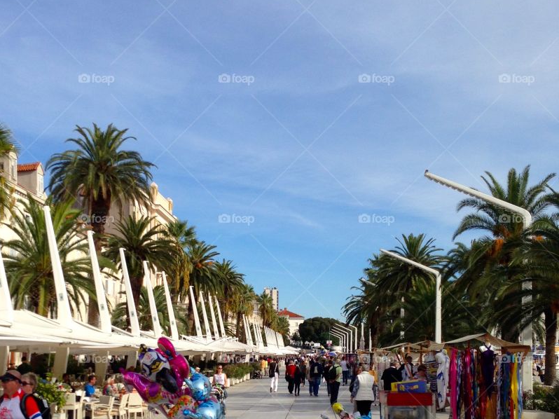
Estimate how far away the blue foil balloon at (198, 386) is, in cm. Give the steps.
Opposite edges: (198, 372), (198, 402)
Actual span: about 32.1 cm
Span in pixels = 402 - 372 = 30 px
Focal length: about 740 px
Distance from the camera = focal length * actual span / span in pixels = 740 * 32.1 / 30 = 791.8 cm
